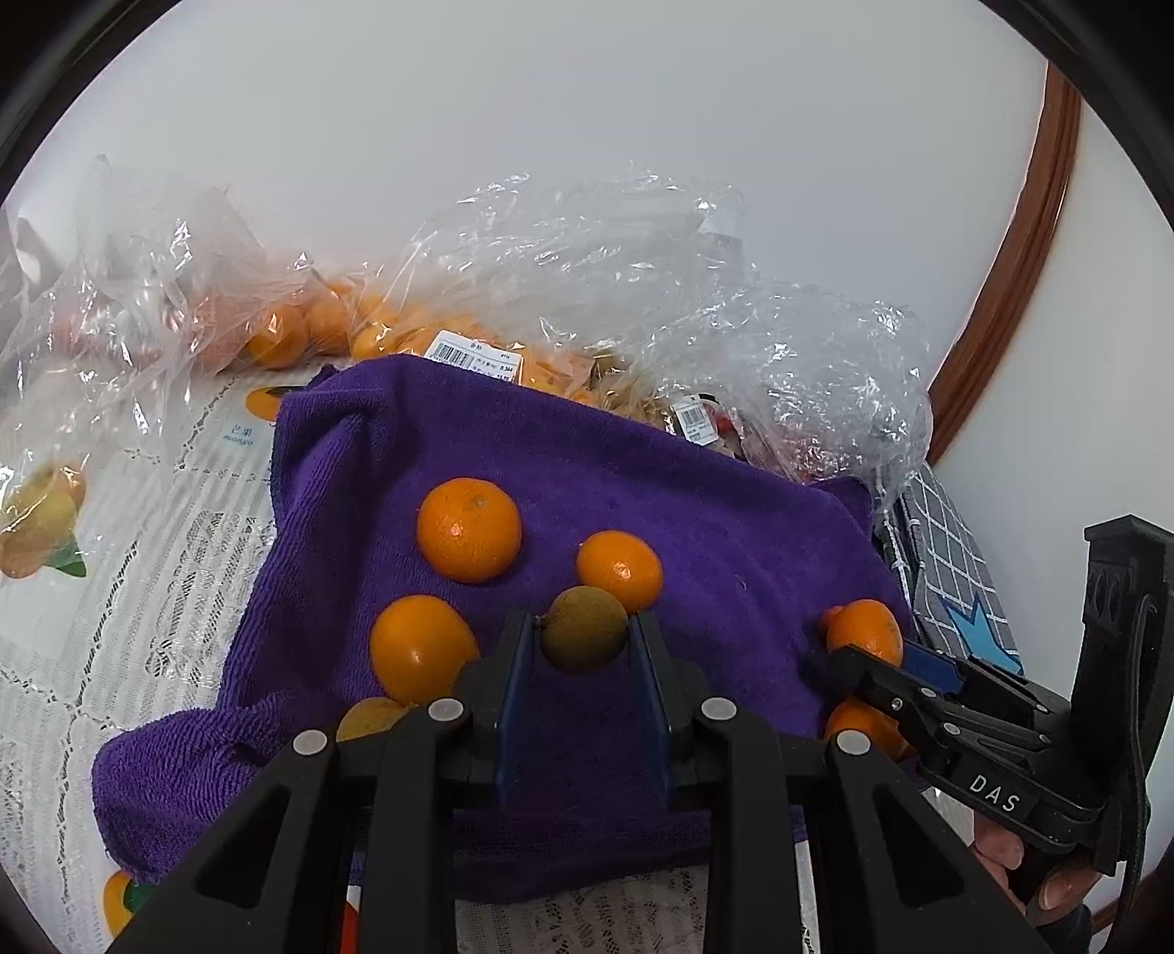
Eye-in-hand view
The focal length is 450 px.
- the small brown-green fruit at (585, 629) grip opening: 2.2 cm
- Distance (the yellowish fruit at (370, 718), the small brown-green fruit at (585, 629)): 6.1 cm
